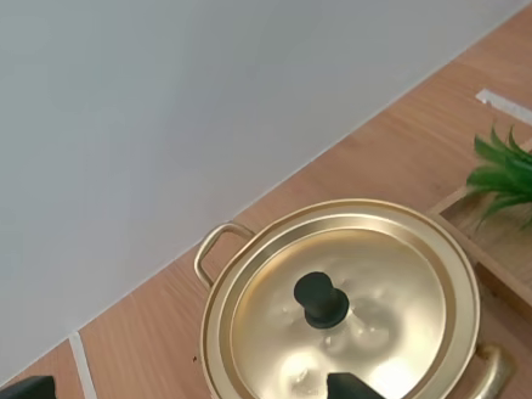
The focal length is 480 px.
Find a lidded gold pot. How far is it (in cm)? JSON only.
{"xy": [215, 352], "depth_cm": 30.6}
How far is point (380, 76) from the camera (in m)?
0.442
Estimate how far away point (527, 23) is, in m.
0.442
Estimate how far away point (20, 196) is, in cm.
37.2
